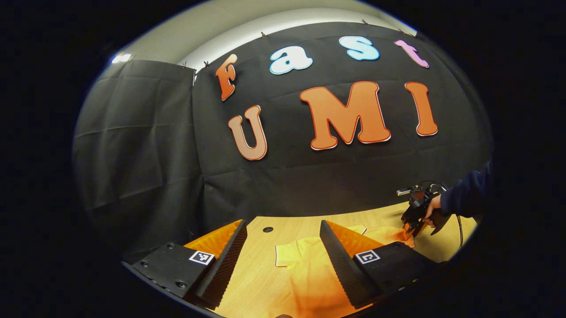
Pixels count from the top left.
Which is nearer in depth, the spot at <186, 113> or the spot at <366, 123>?
spot at <366, 123>

How far from the camera would you say the spot at <358, 191> is in meters? Round it.
0.59

Depth estimate for the spot at <294, 183>, please. Measure in meters. Round it.
0.68

Are the camera and the spot at <273, 192> separated by more than 0.5 m?
yes

